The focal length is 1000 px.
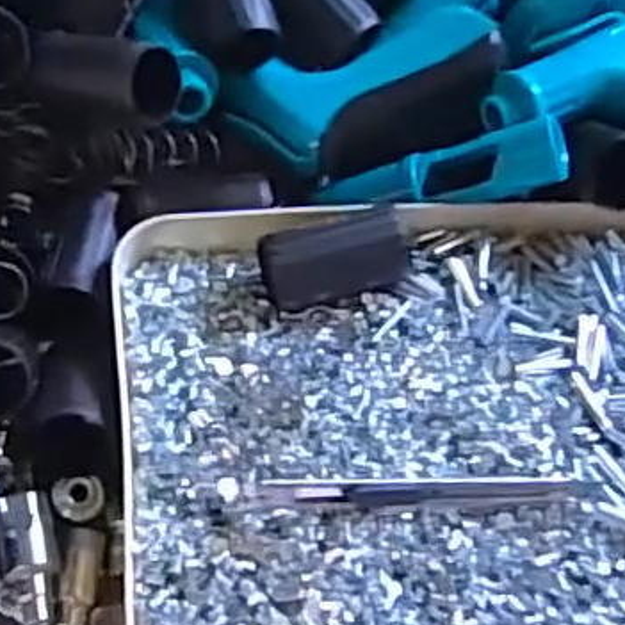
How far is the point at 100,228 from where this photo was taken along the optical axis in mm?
441

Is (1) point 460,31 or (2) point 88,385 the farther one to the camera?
(1) point 460,31

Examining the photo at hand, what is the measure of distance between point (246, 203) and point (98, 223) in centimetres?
6.6

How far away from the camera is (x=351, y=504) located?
0.37 meters

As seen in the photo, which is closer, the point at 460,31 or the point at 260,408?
the point at 260,408

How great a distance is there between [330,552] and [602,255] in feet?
0.70

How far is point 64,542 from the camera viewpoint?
39.8 centimetres

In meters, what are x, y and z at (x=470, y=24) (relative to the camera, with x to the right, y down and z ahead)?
(0.072, -0.131, 0.480)

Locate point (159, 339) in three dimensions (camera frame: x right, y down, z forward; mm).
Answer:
(-65, 12, 424)

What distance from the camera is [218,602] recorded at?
1.159 ft

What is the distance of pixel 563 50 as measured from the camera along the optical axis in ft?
1.61

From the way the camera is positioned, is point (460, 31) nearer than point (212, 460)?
No

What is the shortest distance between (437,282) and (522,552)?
0.13 meters

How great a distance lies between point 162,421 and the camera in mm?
400

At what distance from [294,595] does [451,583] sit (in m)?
0.06

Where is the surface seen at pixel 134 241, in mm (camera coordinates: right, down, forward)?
(-77, -30, 435)

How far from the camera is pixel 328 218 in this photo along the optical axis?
1.447ft

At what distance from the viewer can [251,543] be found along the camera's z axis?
1.191 feet

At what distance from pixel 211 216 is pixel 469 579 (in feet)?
0.62

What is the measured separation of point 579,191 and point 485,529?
165 millimetres

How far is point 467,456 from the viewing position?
15.79 inches
